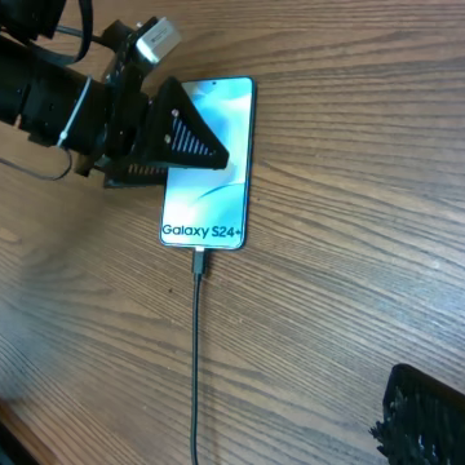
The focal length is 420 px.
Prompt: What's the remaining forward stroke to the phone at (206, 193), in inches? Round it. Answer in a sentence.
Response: Ignoring sideways offset, the phone at (206, 193) is ahead of the fingertips along the approach axis by 11 in.

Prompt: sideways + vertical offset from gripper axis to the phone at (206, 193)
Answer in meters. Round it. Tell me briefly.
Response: The gripper should go 0.02 m right and 0.05 m down.

